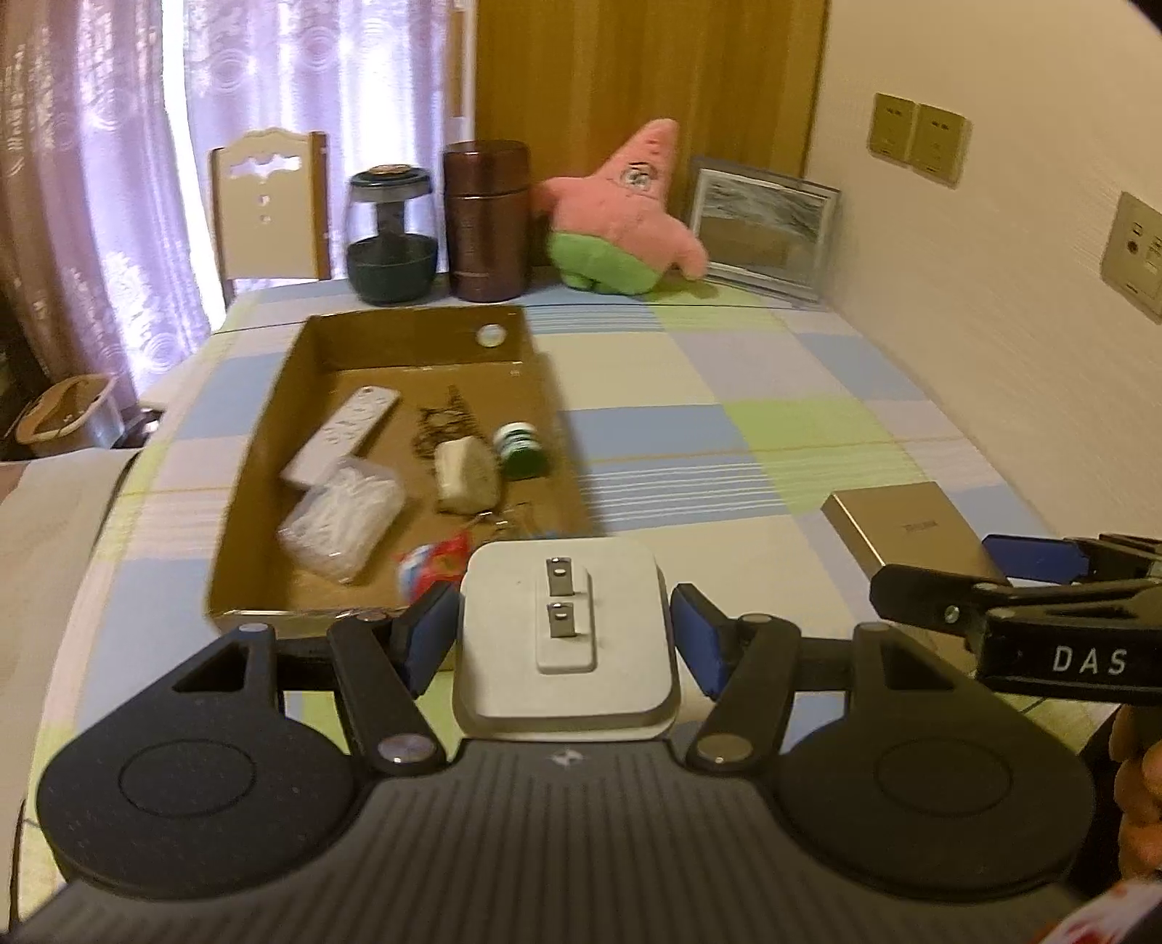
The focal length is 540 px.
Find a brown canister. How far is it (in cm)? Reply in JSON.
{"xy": [486, 222], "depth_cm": 58.8}
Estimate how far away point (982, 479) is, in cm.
43.3
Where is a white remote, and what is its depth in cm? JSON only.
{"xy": [342, 436], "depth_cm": 40.4}
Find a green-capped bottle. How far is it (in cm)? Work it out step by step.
Pixel: (520, 451)
Edges: (512, 423), (527, 479)
Size in pixels = √((527 − 512)² + (479 − 423)²) = 58 px
Real size ≈ 4.4 cm
Distance from the camera = focal length × real size / size in pixels = 540 × 4.4 / 58 = 41.0 cm
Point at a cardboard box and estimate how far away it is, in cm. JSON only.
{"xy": [269, 429], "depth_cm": 35.2}
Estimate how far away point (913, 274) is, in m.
0.540
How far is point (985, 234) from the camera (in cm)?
41.3
